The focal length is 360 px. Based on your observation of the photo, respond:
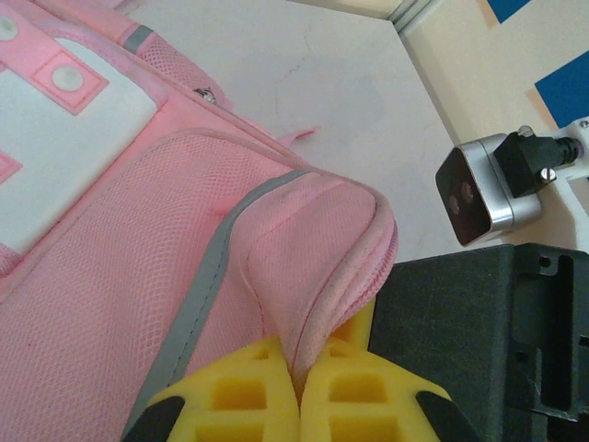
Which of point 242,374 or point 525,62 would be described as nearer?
point 242,374

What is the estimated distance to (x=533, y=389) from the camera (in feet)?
0.288

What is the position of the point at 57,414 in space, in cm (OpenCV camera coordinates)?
(-8.5, 7.0, 12.9)

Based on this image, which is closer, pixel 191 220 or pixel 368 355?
pixel 368 355

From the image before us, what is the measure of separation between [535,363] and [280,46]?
1.483 feet

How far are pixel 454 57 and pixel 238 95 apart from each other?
44.4 cm

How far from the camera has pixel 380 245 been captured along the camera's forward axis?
8.9cm

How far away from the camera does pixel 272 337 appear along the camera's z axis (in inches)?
3.55

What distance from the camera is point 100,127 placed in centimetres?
18.0

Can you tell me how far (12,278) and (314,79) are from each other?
40.9 cm

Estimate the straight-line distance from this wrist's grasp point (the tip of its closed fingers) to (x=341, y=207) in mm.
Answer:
41

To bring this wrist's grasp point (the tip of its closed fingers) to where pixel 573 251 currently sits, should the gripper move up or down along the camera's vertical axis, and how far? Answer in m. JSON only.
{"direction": "up", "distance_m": 0.026}

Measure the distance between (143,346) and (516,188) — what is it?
0.161m

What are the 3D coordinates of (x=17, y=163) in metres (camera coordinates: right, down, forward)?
(-0.124, -0.026, 0.160)

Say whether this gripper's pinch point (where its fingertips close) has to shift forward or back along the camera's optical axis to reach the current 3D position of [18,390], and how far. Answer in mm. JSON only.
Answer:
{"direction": "forward", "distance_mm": 34}

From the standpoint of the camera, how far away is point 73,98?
0.177 meters

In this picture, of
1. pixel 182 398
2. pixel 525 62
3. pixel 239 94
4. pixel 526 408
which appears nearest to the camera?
pixel 182 398

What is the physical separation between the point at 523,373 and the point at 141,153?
0.178 meters

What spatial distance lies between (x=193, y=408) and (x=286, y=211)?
0.065 metres

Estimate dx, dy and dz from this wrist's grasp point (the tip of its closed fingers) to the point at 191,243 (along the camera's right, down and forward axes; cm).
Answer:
(-4.7, -2.5, 6.8)

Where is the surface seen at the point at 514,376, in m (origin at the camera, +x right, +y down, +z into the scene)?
(0.055, 0.039, 0.089)

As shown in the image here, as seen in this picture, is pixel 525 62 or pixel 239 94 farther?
pixel 525 62

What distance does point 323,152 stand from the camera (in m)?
0.429

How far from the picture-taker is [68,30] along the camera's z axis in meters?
0.185

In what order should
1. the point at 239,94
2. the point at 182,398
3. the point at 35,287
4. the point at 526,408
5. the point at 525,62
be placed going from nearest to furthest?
the point at 182,398
the point at 526,408
the point at 35,287
the point at 239,94
the point at 525,62

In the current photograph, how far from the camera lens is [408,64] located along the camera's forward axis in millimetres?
624

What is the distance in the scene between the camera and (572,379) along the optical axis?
90 mm
